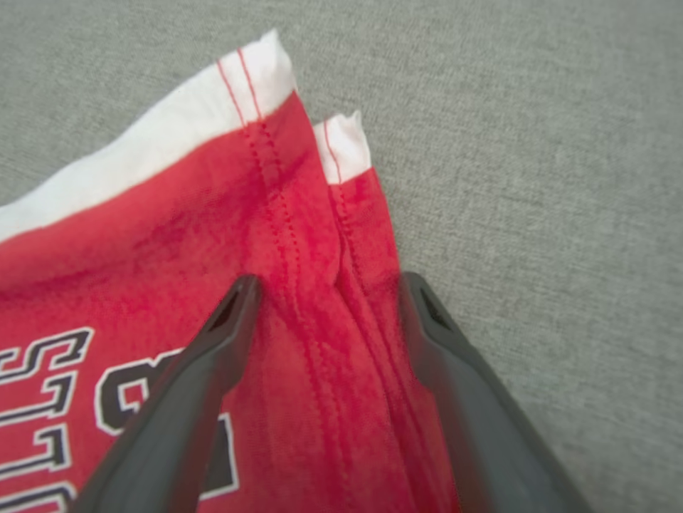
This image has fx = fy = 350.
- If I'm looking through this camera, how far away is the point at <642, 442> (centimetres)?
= 9.5
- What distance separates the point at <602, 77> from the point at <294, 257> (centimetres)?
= 13.2
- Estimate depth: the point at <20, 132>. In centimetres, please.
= 12.9
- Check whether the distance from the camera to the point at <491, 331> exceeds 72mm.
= Yep.
